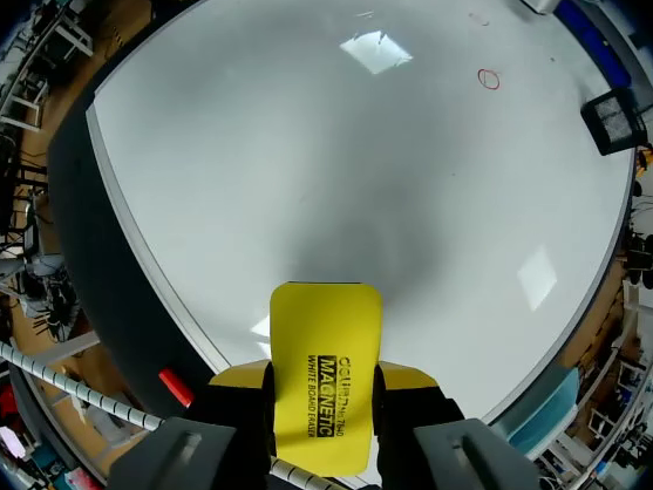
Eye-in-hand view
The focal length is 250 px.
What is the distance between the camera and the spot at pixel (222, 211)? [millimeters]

163 mm.

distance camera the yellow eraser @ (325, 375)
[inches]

4 in.

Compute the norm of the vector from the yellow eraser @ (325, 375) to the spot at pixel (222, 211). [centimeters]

13 cm.

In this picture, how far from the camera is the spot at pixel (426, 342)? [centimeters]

16 cm.

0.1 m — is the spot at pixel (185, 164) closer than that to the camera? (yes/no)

No.

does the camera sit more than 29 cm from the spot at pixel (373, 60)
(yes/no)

No.

